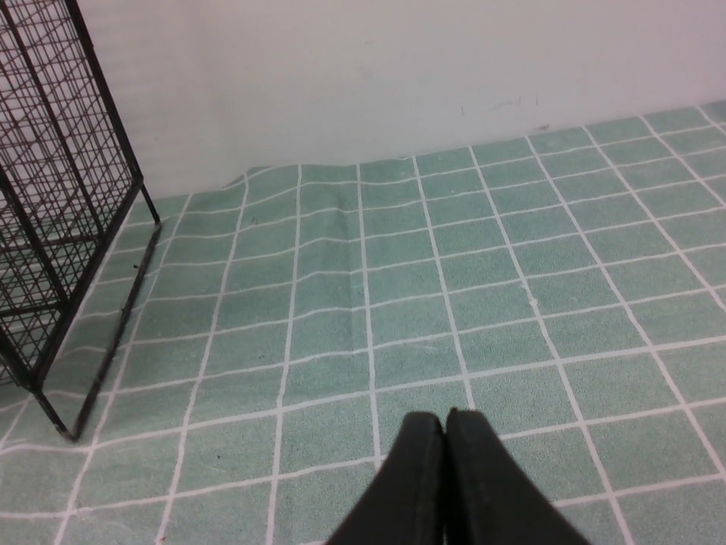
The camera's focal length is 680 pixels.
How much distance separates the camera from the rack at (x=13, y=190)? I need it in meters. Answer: About 0.367 m.
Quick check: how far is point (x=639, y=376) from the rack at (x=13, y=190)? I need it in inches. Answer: About 13.1 in.
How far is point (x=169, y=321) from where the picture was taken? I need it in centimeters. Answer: About 44.9 cm.
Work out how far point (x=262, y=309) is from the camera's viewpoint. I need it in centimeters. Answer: About 44.1 cm.
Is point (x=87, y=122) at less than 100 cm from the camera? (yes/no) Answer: Yes.
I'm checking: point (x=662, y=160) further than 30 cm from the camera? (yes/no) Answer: Yes.
